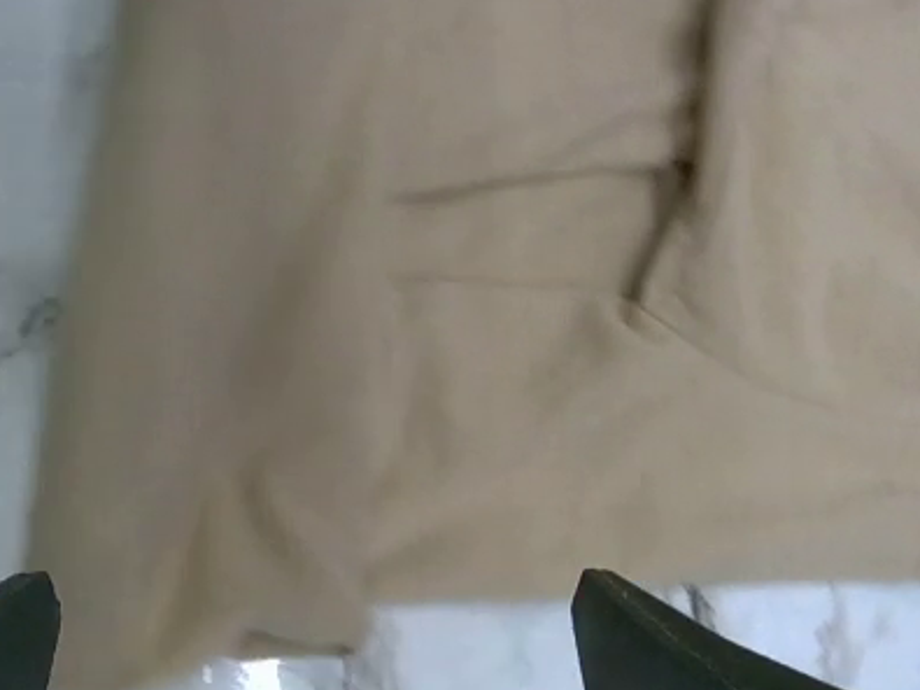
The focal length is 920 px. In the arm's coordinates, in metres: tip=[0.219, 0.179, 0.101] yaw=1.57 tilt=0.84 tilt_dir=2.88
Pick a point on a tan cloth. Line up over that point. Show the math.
Tan cloth: pixel (418, 334)
Where the gripper would land: (229, 527)
Error right in the picture: about 0.050 m
Error up in the picture: about 0.050 m
Picture right, in the arm's axes = (cos(yaw), sin(yaw)) = (cos(1.57), sin(1.57)) = (0.001, 1.000)
Picture up, in the arm's axes = (-sin(yaw), cos(yaw)) = (-1.000, 0.001)
Move = error right * picture right + error up * picture up = 0.050 * (0.001, 1.000) + 0.050 * (-1.000, 0.001) = (-0.050, 0.050) m
New position = tip + move = (0.219, 0.179) + (-0.050, 0.050) = (0.169, 0.229) m
Length of the move = sqrt((-0.050)^2 + 0.050^2) = 0.071 m
Lined up before the move (within 0.02 m)? 0.071 >= 0.02, so no
